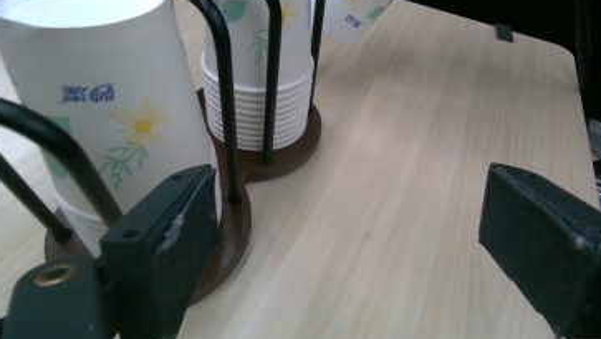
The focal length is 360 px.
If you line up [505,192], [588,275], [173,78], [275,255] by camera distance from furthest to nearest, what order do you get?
[275,255], [173,78], [505,192], [588,275]

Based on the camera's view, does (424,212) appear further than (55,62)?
Yes

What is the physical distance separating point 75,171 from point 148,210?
0.140 feet

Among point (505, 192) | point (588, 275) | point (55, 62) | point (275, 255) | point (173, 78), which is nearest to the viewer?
point (588, 275)

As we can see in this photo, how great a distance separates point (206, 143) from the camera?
0.17 meters

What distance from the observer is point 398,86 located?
13.51 inches

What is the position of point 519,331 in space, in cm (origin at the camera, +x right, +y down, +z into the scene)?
(12.0, 8.9, 19.2)

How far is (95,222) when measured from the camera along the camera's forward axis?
14.8 cm

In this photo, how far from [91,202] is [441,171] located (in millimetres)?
233

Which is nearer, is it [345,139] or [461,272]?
[461,272]

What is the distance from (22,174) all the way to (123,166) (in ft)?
0.49

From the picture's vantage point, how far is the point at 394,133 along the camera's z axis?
0.969 feet

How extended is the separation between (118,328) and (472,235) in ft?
0.73

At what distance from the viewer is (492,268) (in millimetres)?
217

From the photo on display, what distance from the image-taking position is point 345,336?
0.18m

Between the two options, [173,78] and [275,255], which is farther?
[275,255]

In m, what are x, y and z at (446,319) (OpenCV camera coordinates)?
(0.079, 0.082, 0.193)

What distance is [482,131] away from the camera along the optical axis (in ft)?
1.01

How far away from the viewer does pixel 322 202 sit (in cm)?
23.9

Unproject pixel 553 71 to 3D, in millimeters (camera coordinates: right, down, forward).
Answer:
(292, -113, 397)

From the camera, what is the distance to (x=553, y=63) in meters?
0.41

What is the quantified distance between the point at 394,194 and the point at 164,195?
0.19 metres

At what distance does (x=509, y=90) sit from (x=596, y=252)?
356 mm
